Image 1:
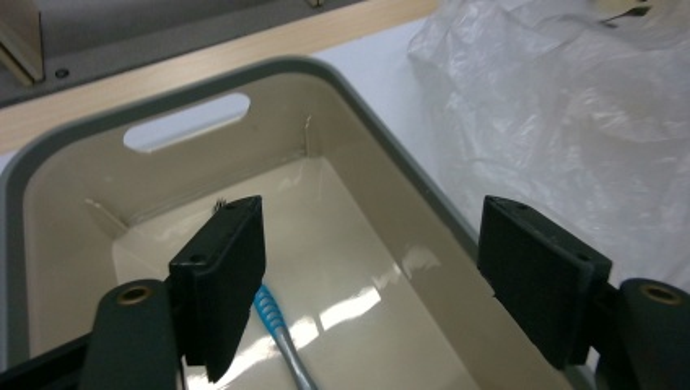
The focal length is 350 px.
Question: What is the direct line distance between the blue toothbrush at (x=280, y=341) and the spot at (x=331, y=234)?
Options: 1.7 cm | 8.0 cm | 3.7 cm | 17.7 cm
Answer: 8.0 cm

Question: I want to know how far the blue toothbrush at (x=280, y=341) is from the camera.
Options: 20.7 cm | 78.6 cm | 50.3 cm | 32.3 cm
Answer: 20.7 cm

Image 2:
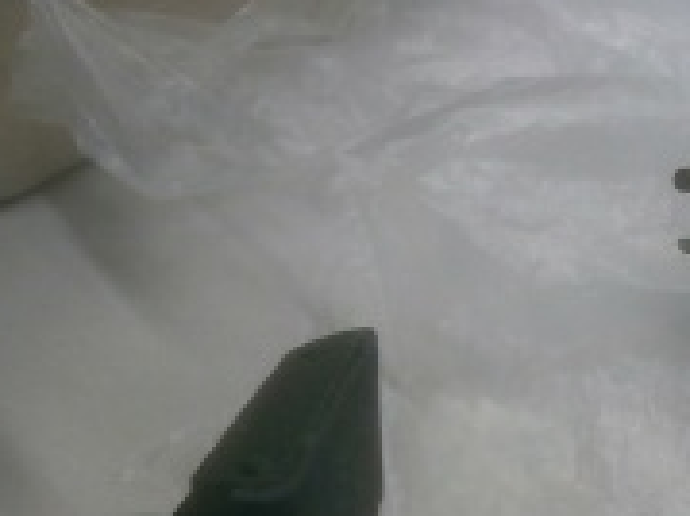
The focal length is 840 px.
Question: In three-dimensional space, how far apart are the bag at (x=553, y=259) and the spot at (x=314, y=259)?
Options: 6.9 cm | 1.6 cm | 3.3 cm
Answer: 6.9 cm

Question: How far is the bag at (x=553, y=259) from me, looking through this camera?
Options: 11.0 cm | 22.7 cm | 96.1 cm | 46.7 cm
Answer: 22.7 cm

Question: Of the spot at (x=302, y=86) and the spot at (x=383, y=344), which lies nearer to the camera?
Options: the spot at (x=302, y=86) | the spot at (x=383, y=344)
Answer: the spot at (x=383, y=344)

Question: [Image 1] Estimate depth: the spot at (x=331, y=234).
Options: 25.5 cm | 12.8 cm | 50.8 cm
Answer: 25.5 cm

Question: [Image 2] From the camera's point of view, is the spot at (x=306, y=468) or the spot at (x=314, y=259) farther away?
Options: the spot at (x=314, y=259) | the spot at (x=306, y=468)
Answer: the spot at (x=314, y=259)

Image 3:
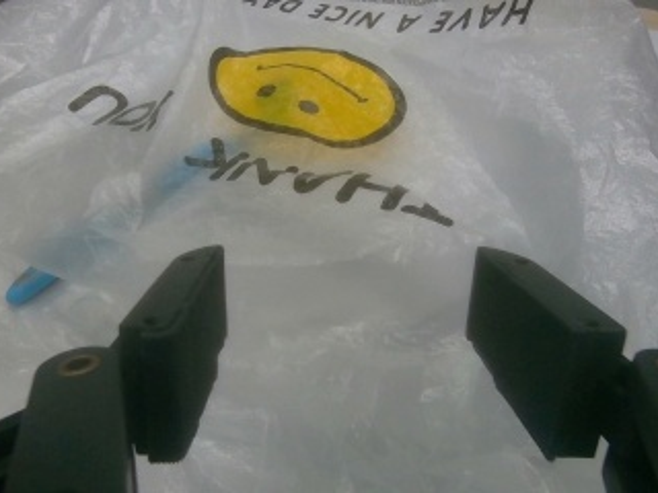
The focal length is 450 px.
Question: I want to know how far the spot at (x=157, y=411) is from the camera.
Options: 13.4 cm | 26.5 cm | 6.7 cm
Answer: 6.7 cm

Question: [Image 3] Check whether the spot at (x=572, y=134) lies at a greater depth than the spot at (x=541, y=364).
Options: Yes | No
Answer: Yes

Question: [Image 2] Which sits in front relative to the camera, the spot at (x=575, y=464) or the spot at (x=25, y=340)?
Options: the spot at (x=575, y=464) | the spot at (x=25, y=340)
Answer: the spot at (x=575, y=464)

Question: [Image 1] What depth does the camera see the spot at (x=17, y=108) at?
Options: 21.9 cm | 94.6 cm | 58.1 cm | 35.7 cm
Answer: 35.7 cm

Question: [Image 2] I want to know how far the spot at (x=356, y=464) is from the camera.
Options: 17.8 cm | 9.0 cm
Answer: 9.0 cm

